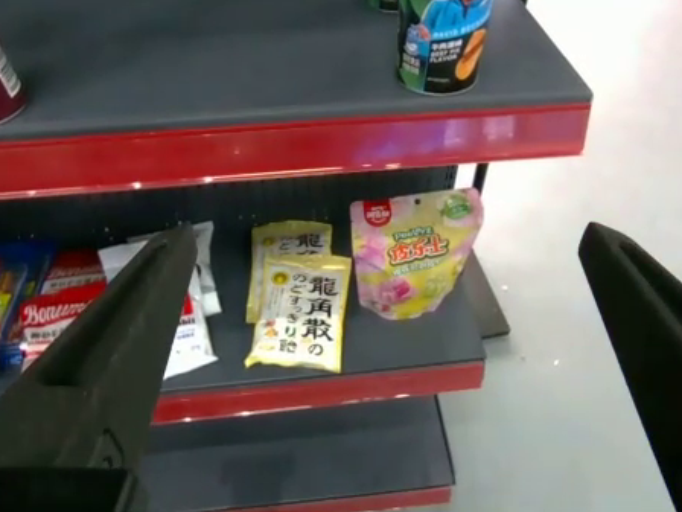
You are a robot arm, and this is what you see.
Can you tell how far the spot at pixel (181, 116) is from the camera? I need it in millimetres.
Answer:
367
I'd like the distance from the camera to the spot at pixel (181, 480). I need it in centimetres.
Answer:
102.4
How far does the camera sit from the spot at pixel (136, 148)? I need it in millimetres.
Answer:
365
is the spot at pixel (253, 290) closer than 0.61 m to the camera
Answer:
no
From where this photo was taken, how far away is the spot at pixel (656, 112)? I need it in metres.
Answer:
2.019
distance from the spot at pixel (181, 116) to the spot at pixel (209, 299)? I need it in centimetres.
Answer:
42.8
